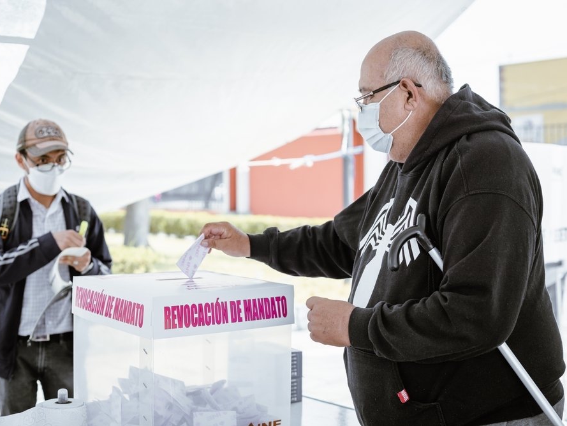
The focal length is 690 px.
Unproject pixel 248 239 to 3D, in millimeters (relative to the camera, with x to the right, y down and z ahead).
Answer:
(-105, 78, 2064)

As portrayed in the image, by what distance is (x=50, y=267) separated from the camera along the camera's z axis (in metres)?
2.58

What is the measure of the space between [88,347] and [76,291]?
0.14 metres

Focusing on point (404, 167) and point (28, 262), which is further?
point (28, 262)

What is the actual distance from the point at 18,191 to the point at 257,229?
10.5 metres

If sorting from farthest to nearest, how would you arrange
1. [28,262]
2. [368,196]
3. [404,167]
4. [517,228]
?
1. [28,262]
2. [368,196]
3. [404,167]
4. [517,228]

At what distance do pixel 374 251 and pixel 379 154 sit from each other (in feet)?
16.0

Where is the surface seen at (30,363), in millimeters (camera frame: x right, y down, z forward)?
(-933, 553, 2547)

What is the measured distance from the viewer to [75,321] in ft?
5.86

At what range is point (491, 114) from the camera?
1.51 meters

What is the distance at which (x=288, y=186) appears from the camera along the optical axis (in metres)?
17.5

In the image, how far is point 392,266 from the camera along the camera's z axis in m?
1.39

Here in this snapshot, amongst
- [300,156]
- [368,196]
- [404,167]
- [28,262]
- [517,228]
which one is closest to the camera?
[517,228]

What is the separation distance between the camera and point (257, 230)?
12958mm

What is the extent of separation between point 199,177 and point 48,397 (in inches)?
86.0

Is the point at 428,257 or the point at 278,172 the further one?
the point at 278,172

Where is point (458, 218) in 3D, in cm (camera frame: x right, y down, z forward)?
(34, 1, 136)

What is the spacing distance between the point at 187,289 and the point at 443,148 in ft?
2.09

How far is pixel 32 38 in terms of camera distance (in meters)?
2.36

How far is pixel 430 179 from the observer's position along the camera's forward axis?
4.93ft

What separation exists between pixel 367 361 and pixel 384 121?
56 cm

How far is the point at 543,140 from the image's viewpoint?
14.4m
